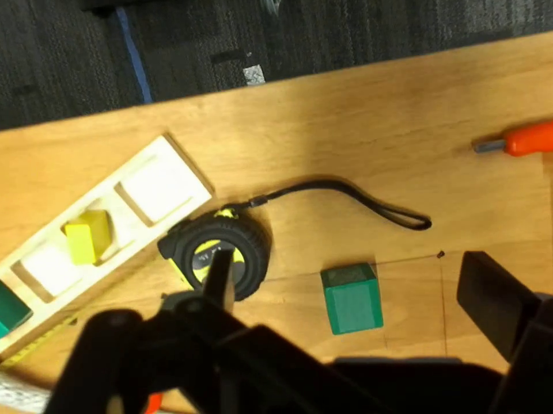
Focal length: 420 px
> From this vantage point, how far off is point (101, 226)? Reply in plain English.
The range from the camera to point (101, 226) is 0.30 m.
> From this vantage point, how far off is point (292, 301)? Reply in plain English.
The range from the camera to point (292, 301) is 0.33 m.
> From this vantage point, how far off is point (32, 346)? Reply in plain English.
The range from the camera to point (32, 346) is 0.33 m.
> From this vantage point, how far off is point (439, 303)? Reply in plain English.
The range from the camera to point (439, 303) is 0.34 m.
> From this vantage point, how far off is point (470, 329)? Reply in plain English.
The range from the camera to point (470, 329) is 0.34 m.
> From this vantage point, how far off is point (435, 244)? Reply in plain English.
The range from the camera to point (435, 244) is 0.32 m.
